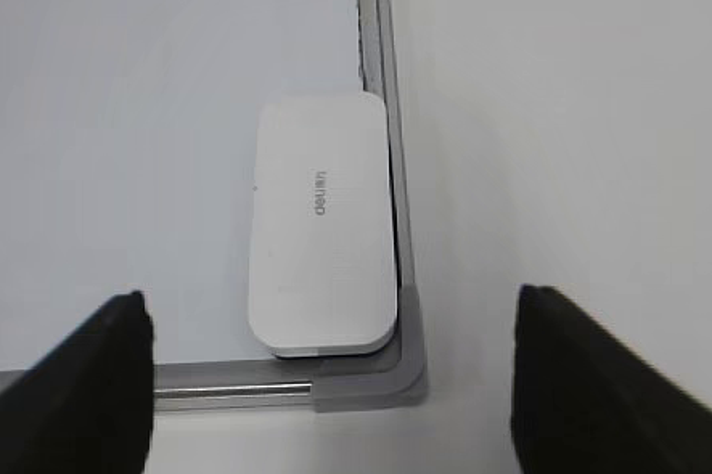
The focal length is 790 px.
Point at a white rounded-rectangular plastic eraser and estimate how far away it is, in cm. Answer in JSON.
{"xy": [323, 269], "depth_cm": 33.6}
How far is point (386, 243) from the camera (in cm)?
34.2
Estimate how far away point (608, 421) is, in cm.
8.7
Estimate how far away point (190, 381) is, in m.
0.341
